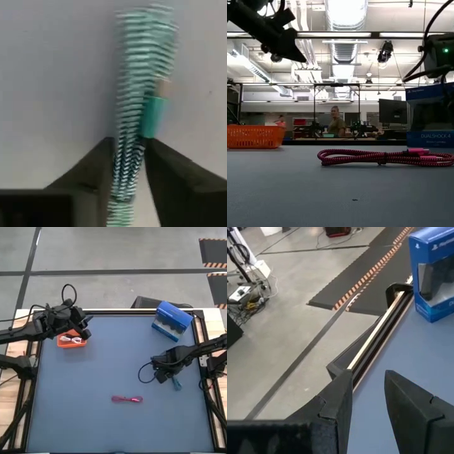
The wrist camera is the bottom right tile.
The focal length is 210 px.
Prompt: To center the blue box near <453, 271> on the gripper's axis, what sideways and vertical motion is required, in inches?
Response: Right by 8.5 inches; up by 2.0 inches

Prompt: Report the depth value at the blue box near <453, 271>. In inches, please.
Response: 17.8 inches

